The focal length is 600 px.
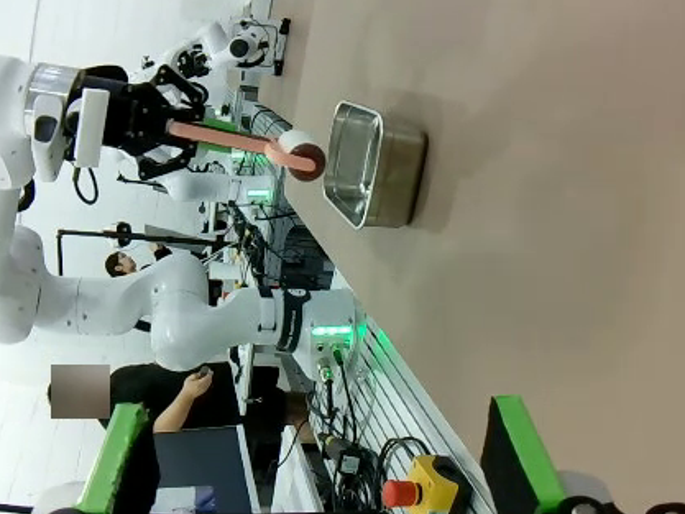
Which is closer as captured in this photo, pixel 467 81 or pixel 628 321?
pixel 628 321

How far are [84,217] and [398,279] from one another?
357.3 centimetres

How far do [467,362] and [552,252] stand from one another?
0.461 feet

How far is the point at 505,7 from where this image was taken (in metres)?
0.482

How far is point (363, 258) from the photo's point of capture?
0.765 m

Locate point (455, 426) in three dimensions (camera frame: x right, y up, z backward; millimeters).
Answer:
(101, -150, -510)

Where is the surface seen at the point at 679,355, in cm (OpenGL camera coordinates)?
(18.5, -5.4, -28.9)

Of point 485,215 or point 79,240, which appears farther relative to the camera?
point 79,240

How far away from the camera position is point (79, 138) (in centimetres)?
52.4

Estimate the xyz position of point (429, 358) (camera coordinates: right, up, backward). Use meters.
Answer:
(0.085, -0.099, -0.573)

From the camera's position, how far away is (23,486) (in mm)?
2478

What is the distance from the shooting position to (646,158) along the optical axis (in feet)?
1.066

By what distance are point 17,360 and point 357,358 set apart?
2888mm

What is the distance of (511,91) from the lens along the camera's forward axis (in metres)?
0.471

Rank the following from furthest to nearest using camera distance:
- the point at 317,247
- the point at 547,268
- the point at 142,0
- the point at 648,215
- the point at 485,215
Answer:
the point at 142,0, the point at 317,247, the point at 485,215, the point at 547,268, the point at 648,215

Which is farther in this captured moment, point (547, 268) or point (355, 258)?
point (355, 258)

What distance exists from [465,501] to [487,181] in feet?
1.503

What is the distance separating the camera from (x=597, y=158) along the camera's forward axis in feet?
1.208

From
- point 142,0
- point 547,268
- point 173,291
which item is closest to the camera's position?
point 547,268

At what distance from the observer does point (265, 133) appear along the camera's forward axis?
8.788 feet

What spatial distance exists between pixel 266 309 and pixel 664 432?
2.908 feet

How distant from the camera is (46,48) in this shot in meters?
3.338

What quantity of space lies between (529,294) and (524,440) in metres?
0.333
